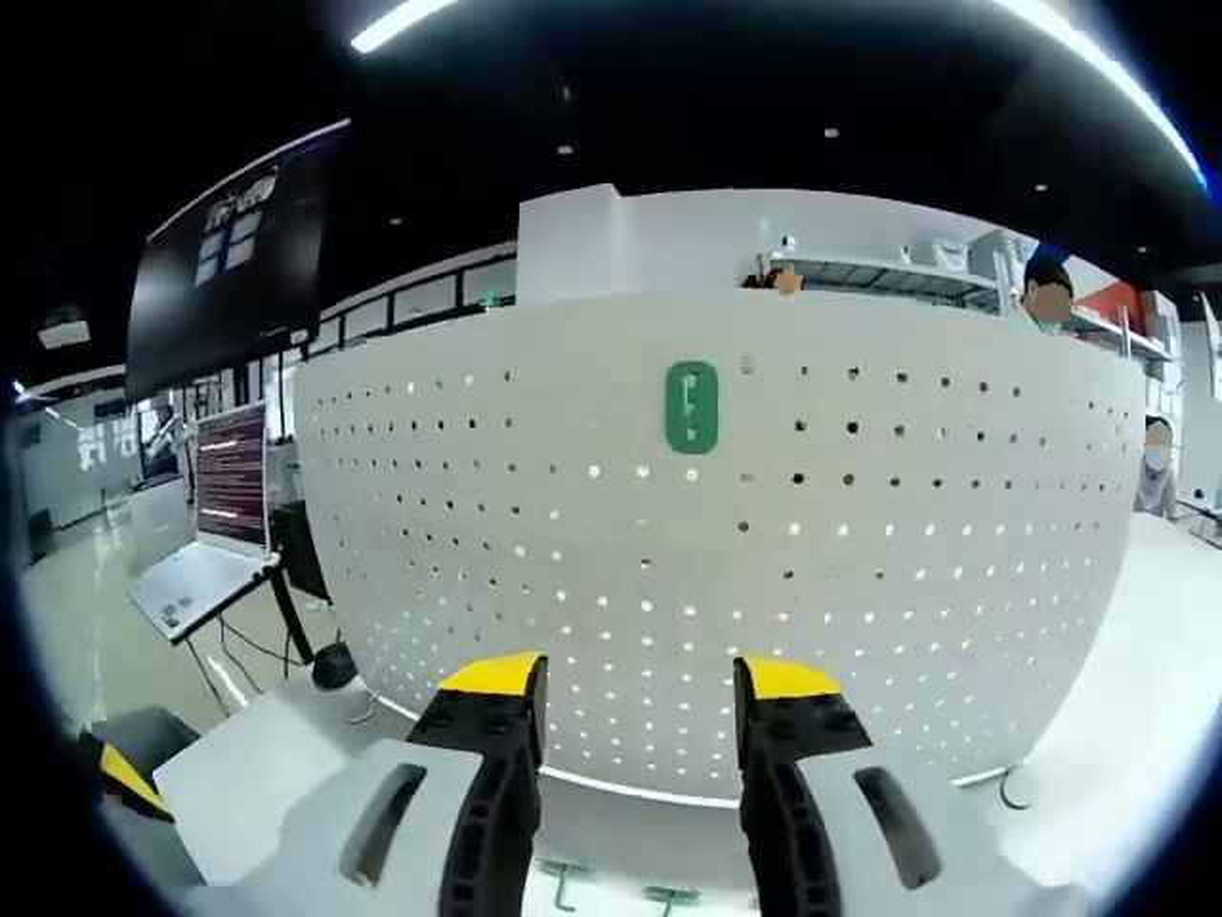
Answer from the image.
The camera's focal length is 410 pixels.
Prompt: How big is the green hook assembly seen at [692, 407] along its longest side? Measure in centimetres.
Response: Best guess, 4.4 cm.

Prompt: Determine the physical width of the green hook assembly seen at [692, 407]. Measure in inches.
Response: I'd put it at 1.0 in.

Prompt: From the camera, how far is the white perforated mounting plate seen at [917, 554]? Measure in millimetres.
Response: Roughly 171 mm.

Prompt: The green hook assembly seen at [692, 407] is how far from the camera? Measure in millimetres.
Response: Its depth is about 188 mm.

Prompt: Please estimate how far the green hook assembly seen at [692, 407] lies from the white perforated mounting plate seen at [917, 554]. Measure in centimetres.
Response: They're about 14.3 cm apart.

